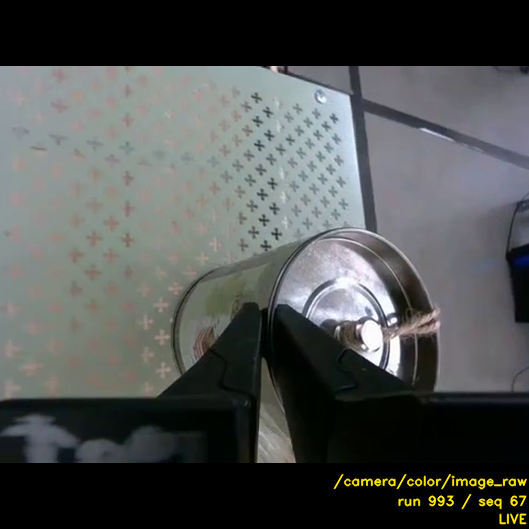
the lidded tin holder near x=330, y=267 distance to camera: 12.9cm
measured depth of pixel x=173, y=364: 17.5cm
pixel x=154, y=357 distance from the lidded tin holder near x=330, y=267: 9.8cm
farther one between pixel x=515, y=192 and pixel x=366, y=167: pixel x=515, y=192
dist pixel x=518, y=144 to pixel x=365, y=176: 165.3cm
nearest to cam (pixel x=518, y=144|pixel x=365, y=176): pixel x=365, y=176
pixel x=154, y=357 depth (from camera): 17.0cm
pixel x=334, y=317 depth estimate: 12.4cm
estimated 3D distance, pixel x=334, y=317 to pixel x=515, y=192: 296.9cm
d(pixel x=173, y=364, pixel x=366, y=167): 177.2cm
